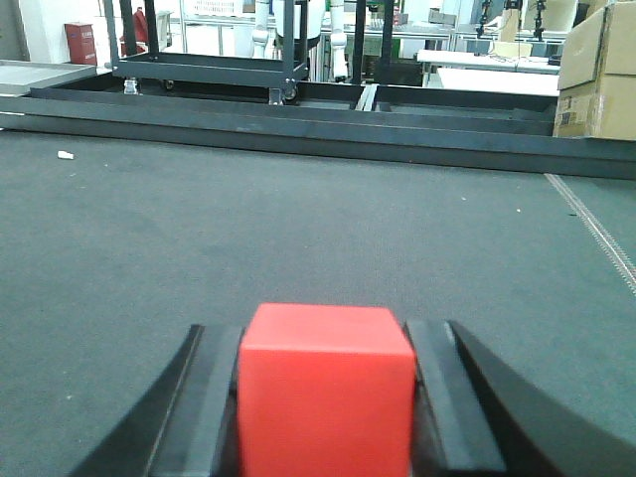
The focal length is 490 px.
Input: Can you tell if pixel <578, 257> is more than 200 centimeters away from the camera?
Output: no
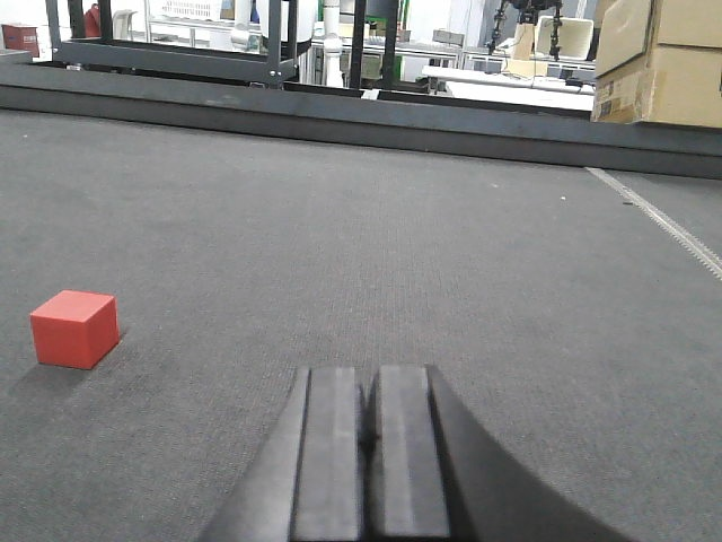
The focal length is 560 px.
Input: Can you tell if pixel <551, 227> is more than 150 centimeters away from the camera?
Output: no
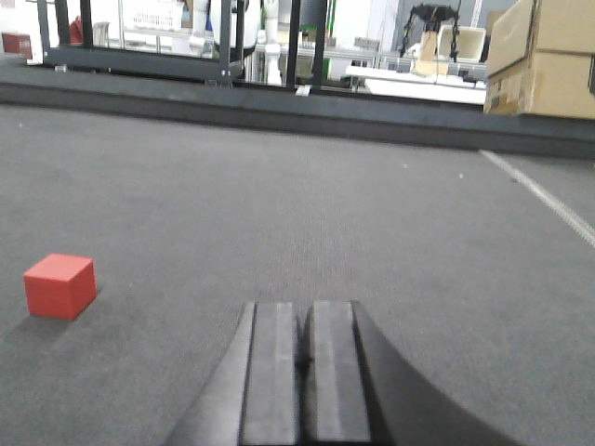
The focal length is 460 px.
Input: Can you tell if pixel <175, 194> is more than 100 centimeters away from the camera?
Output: no
